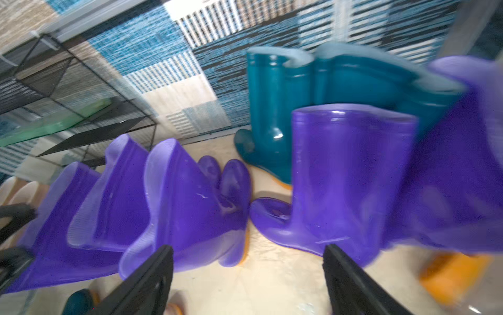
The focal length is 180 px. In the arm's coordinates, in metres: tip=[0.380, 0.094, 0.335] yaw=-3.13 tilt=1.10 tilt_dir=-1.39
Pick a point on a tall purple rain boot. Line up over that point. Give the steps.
Tall purple rain boot: pixel (353, 141)
Spot straight below the gripper: (300, 280)
Offset right in the image ≈ 0.105 m
Offset up in the image ≈ 0.132 m
Image right, in the arm's axes = (cos(yaw), sin(yaw)) = (cos(-3.13), sin(-3.13)) = (-1.000, -0.012)
Image up, in the arm's axes = (-sin(yaw), cos(yaw)) = (0.012, -1.000)
Move = offset right × image right + offset up × image up = 0.105 × (-1.000, -0.012) + 0.132 × (0.012, -1.000) = (-0.103, -0.133) m
New position = tip + move = (0.380, 0.094) + (-0.103, -0.133) = (0.277, -0.039) m
Distance to move = √((-0.103)² + (-0.133)²) = 0.168 m
Already lined up (within 0.02 m)? 0.168 ≥ 0.02, so no
